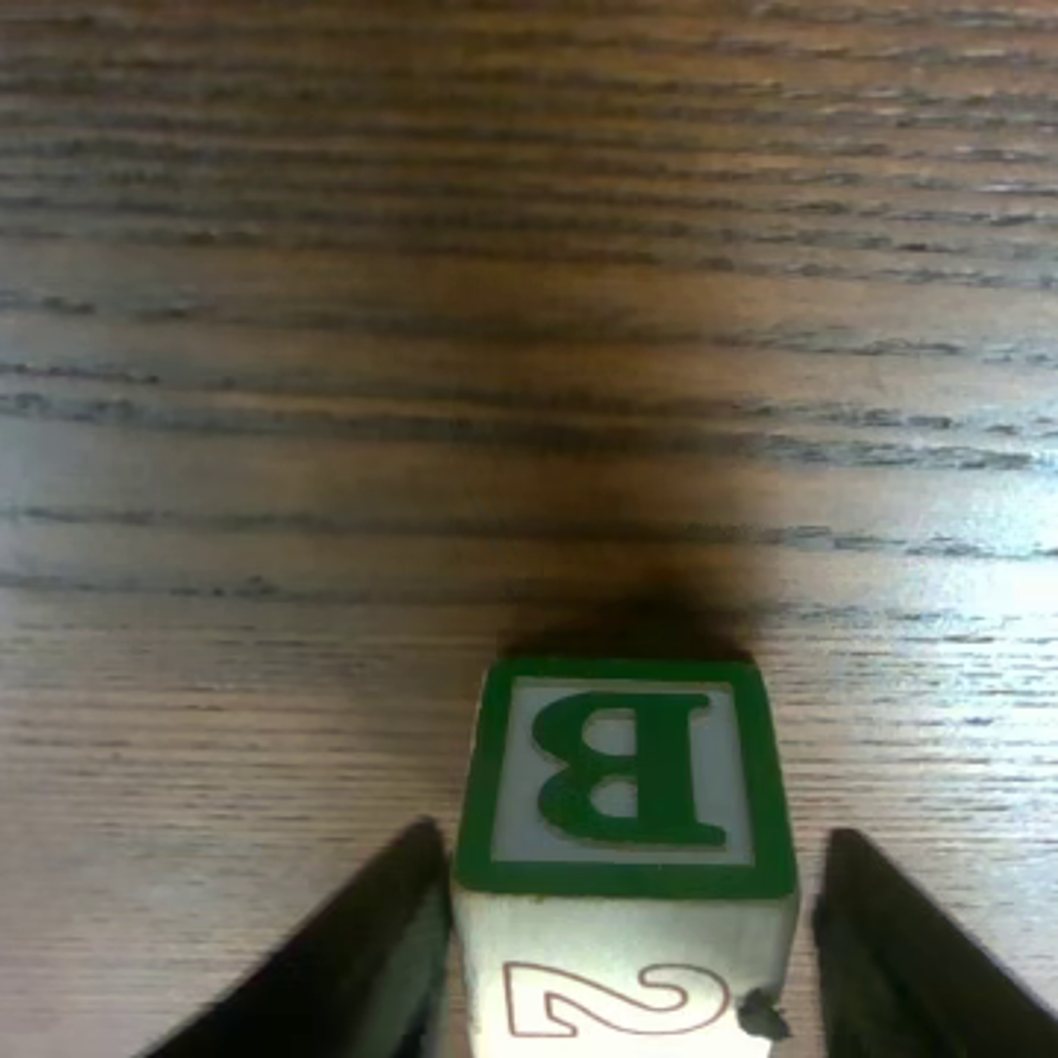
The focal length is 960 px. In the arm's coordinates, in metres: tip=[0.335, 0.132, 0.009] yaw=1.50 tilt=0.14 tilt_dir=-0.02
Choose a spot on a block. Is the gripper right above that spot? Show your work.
Block: pixel (627, 900)
Where the gripper would land: (627, 876)
Error right in the image ≈ -0.001 m
Error up in the image ≈ 0.011 m, after correcting for the viewing angle (in raw pixels, the point is below the landing spot)
Image right, in the arm's axes = (cos(yaw), sin(yaw)) = (cos(1.50), sin(1.50)) = (0.071, 0.997)
Image up, in the arm's axes = (-sin(yaw), cos(yaw)) = (-0.997, 0.071)
Move = error right × image right + error up × image up = -0.001 × (0.071, 0.997) + 0.011 × (-0.997, 0.071) = (-0.011, 0.000) m
Target = tip + move = (0.335, 0.132) + (-0.011, 0.000) = (0.324, 0.132) m
Length of the move = √((-0.011)² + 0.000²) = 0.011 m
Lined up (within 0.02 m)? 0.011 < 0.02, so yes
